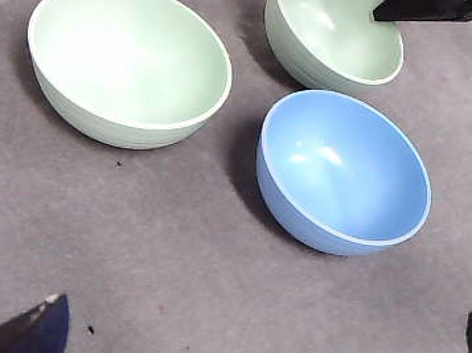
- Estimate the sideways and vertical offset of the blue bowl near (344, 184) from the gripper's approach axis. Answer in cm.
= right by 5.9 / down by 9.3
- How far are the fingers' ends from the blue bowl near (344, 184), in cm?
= 36.2
